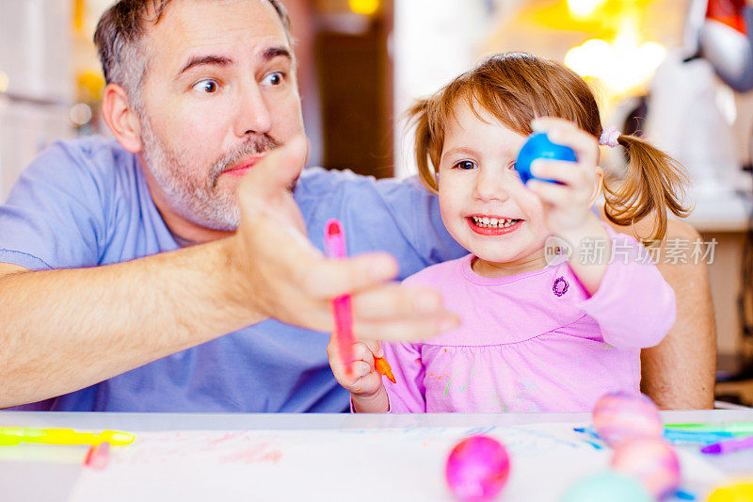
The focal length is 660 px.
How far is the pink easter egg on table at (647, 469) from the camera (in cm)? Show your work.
Edges: (611, 466), (680, 466)
Physical size ~ 5.2 cm
Size in pixels = 680 - 611 = 69 px
Depth = focal length * physical size / size in pixels = 660 * 5.2 / 69 = 49.7 cm
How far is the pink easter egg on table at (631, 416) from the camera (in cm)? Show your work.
Edges: (592, 419), (661, 419)
Physical size ~ 6.1 cm
Size in pixels = 661 - 592 = 69 px
Depth = focal length * physical size / size in pixels = 660 * 6.1 / 69 = 58.3 cm
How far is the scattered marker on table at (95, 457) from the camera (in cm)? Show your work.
Edges: (101, 442), (101, 469)
Physical size ~ 2.4 cm
Size in pixels = 469 - 442 = 27 px
Depth = focal length * physical size / size in pixels = 660 * 2.4 / 27 = 58.7 cm
